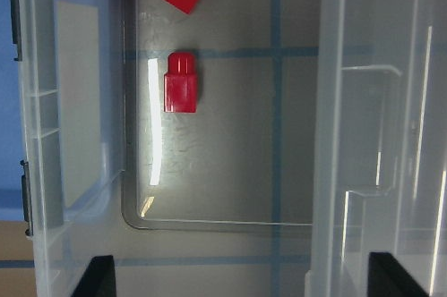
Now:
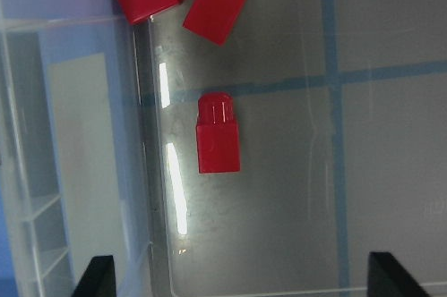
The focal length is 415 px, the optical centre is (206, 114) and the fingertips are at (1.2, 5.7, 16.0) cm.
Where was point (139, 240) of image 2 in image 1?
[113, 165]
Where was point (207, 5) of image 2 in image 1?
out of view
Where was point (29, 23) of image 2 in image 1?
out of view
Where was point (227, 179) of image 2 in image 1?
[187, 123]
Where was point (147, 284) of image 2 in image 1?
[118, 204]
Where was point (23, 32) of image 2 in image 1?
out of view
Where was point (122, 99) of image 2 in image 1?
[109, 50]
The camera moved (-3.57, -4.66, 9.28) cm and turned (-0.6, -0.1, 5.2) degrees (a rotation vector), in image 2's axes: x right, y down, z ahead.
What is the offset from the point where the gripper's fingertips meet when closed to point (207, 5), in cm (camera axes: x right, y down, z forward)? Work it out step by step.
Same point in image 1: out of view, so can't triangulate
Depth ≈ 28.2 cm
Right of the camera = (x − centre x) × depth / focal length = (207 − 206) × 28.2 / 415 = 0.1 cm
Down from the camera = (y − centre y) × depth / focal length = (5 − 114) × 28.2 / 415 = -7.4 cm
Offset = (right, down, depth) − fingertips = (0.1, -7.4, 28.2) − (1.2, 5.7, 16.0) = (-1.1, -13.1, 12.2) cm
If I closed now, would that point be between the fingertips? no
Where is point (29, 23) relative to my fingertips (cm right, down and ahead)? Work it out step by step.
Same point in image 1: out of view, so can't triangulate
Depth ≈ 17.3 cm
Right of the camera = (x − centre x) × depth / focal length = (29 − 206) × 17.3 / 415 = -7.4 cm
Down from the camera = (y − centre y) × depth / focal length = (23 − 114) × 17.3 / 415 = -3.8 cm
Offset = (right, down, depth) − fingertips = (-7.4, -3.8, 17.3) − (1.2, 5.7, 16.0) = (-8.6, -9.5, 1.3) cm
If I closed now, would that point be between the fingertips? no
